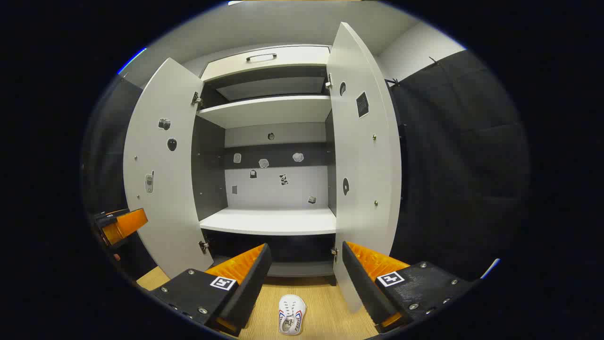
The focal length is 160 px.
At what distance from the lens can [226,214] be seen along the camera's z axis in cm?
56.1

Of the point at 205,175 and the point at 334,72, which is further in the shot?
the point at 205,175

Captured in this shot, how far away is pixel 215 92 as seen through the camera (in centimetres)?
51.1

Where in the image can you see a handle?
(261, 57)

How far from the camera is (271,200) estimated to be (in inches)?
27.73

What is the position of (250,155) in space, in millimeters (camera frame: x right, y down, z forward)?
(-258, -102, 697)

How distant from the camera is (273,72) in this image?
18.44 inches

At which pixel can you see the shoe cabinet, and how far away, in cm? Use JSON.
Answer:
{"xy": [268, 110], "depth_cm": 52.5}

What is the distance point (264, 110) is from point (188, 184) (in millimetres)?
411

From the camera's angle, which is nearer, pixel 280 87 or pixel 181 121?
pixel 181 121

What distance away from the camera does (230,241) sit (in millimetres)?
627

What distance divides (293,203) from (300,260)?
12.10 inches

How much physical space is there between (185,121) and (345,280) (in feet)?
2.359

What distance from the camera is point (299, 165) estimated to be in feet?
2.308

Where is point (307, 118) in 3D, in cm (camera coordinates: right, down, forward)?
(2.0, -28.7, 64.1)

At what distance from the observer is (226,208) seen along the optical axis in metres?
0.660

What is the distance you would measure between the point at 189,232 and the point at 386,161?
55.3cm

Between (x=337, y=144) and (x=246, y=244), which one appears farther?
(x=246, y=244)

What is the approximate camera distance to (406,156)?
0.931 metres
